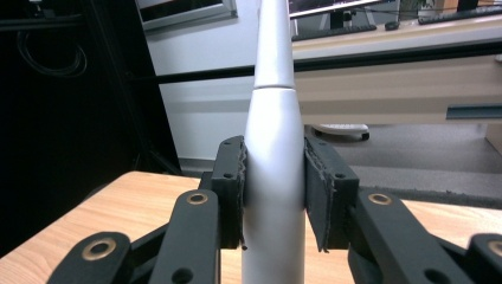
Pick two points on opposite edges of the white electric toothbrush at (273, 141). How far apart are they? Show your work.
Actual size ~ 2.2 cm
Edge pixels: (245, 141), (303, 141)
Size in the image = 303 - 245 = 58 px
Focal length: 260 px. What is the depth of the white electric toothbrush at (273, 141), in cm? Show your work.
Distance = focal length * actual size / size in the image = 260 * 2.2 / 58 = 9.9 cm
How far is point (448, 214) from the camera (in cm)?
33.4
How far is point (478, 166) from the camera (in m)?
1.268
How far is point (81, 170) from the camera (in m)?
1.273
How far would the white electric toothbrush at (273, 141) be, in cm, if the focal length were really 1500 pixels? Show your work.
Distance = focal length * actual size / size in the image = 1500 * 2.2 / 58 = 56.9 cm
